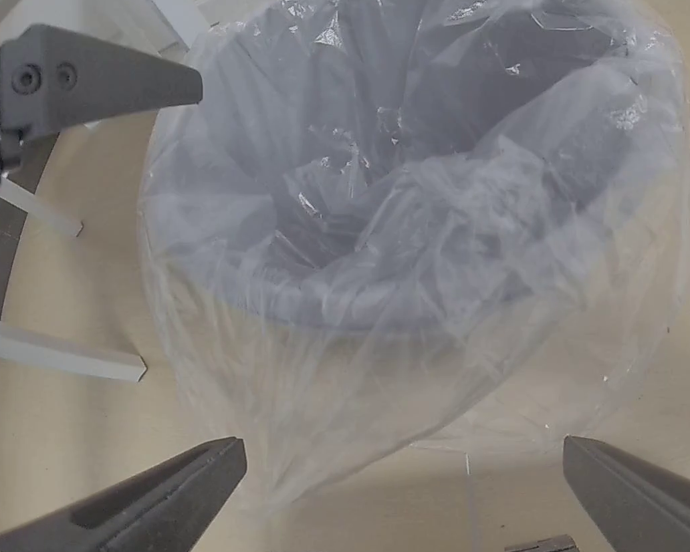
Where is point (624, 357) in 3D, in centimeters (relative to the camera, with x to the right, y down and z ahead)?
(24.6, 7.5, 24.4)

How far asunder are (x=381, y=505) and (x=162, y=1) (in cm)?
45.3

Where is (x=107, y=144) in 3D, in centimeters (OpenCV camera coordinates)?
(-52.8, -28.3, 66.6)

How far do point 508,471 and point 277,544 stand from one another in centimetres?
24.3

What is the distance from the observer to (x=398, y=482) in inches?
11.23

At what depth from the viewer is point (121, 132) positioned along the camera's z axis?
2.167 feet

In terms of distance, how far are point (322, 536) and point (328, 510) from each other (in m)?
0.030

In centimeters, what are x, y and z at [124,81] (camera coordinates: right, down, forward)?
(-6.1, -5.1, 7.9)

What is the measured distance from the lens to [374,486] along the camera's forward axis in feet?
0.956

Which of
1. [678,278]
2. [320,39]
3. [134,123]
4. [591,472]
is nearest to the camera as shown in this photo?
[591,472]

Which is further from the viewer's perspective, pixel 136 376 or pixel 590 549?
pixel 136 376

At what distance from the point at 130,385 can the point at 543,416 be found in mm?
500

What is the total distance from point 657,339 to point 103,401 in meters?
0.683

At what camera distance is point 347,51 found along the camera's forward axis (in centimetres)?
18.4

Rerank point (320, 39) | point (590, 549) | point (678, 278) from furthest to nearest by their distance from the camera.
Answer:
point (678, 278) > point (590, 549) > point (320, 39)

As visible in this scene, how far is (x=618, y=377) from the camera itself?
24.3cm

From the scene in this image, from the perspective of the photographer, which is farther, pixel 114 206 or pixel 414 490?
pixel 114 206

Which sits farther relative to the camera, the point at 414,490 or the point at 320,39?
the point at 414,490

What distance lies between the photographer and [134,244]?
51.6cm

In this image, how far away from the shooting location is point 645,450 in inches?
8.44

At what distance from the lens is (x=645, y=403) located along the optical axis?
22.7cm

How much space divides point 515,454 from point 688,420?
0.170 m

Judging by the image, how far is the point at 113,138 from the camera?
664 millimetres
